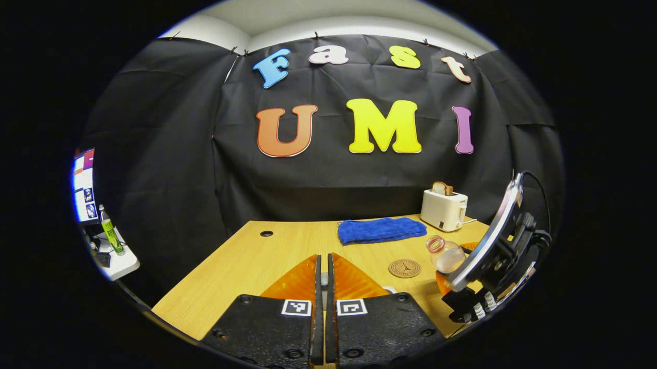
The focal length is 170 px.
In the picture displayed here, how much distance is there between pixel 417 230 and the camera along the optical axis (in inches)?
20.77

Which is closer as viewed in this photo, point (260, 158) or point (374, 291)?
point (374, 291)

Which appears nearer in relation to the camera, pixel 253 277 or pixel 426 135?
pixel 253 277

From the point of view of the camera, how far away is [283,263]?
386 millimetres

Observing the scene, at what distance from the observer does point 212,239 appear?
628mm

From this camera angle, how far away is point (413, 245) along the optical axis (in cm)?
45.9

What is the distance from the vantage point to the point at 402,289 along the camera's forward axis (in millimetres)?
263

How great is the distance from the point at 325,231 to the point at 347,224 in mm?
91

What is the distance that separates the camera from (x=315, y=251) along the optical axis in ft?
1.51

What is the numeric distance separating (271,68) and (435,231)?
1.28m

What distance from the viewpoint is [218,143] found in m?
0.68

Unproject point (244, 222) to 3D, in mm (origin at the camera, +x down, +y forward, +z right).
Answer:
(224, 747, -436)

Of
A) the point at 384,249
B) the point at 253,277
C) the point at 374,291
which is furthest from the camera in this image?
the point at 384,249

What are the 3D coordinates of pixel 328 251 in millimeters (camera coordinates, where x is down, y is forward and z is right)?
(233, 462, 0)

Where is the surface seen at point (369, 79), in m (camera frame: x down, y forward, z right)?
(-0.613, 0.654, 0.213)

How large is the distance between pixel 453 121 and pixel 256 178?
3.431 feet

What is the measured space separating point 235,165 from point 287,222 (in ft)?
1.32

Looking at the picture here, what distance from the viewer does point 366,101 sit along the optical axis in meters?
0.66

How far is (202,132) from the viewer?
1.971 feet

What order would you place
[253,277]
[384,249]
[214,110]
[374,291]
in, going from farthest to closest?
[214,110], [384,249], [253,277], [374,291]

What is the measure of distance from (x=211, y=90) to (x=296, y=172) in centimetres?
75.9

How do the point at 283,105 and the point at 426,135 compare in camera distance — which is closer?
the point at 426,135

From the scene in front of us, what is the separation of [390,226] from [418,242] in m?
0.13
